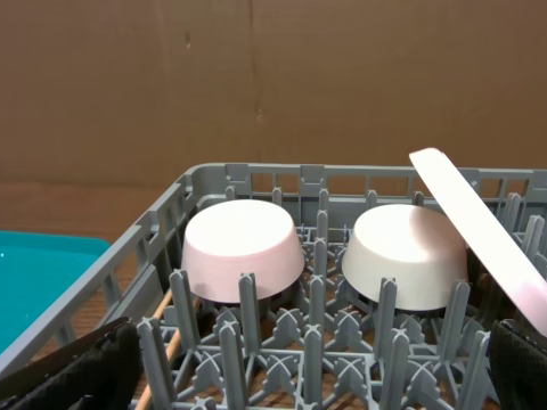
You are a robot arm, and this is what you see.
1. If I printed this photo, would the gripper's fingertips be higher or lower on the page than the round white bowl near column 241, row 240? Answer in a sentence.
In the photo, the gripper's fingertips appear lower than the round white bowl near column 241, row 240.
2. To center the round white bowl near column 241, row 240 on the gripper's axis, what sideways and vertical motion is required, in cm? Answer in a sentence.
Move the gripper 6.5 cm to the left and 9.1 cm down.
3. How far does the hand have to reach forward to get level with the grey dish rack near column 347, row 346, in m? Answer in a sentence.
Moving straight along its axis, the tool tip reaches the level of the grey dish rack near column 347, row 346 after 0.175 m.
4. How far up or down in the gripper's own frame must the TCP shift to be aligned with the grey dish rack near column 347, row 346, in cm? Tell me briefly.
The gripper should go 18.2 cm down.
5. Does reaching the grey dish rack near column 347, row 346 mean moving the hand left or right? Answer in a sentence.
Compared with the jaws, the grey dish rack near column 347, row 346 is off to the right.
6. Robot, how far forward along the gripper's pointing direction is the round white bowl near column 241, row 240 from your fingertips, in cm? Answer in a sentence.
To be level with the round white bowl near column 241, row 240, the gripper must still advance 20.6 cm.
